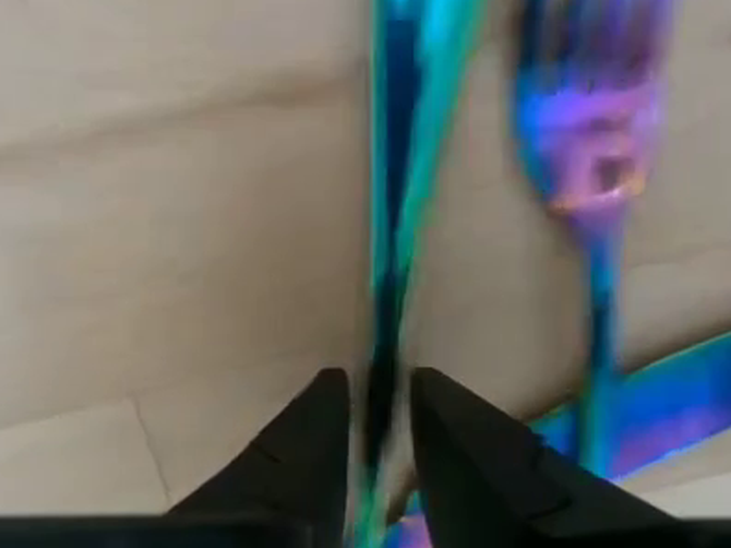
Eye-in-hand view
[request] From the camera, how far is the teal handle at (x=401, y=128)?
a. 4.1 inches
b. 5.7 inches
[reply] a
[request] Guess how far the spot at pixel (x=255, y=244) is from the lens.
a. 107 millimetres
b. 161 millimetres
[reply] a
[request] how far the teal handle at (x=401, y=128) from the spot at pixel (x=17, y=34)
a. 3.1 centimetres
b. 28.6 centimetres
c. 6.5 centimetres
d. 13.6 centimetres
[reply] c
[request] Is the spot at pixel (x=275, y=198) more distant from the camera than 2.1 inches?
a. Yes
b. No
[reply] a
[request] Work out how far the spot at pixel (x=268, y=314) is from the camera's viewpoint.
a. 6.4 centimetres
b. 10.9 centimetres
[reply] b
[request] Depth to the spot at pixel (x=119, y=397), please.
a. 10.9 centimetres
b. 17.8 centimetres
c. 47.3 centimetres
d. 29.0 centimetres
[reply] a
